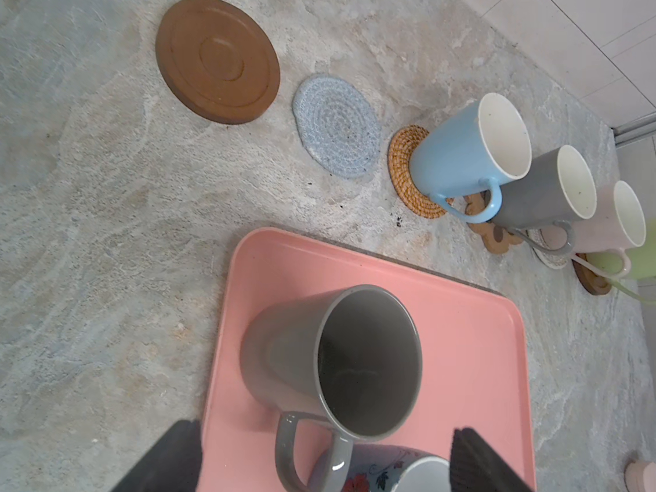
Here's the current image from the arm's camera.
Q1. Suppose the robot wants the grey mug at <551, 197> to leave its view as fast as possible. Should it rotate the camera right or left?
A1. Left

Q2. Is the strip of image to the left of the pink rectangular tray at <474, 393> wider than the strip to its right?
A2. Yes

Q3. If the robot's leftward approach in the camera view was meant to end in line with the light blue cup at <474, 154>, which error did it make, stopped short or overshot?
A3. Overshot

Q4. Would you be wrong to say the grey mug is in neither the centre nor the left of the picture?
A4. No

